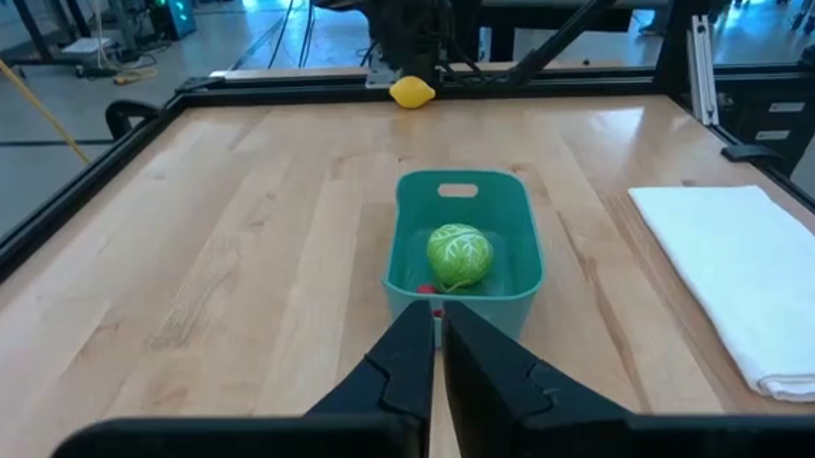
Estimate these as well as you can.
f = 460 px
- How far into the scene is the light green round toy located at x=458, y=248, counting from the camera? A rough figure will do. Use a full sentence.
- In camera coordinates, the light green round toy located at x=458, y=248 has a depth of 0.33 metres.
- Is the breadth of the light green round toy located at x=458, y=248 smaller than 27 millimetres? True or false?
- False.
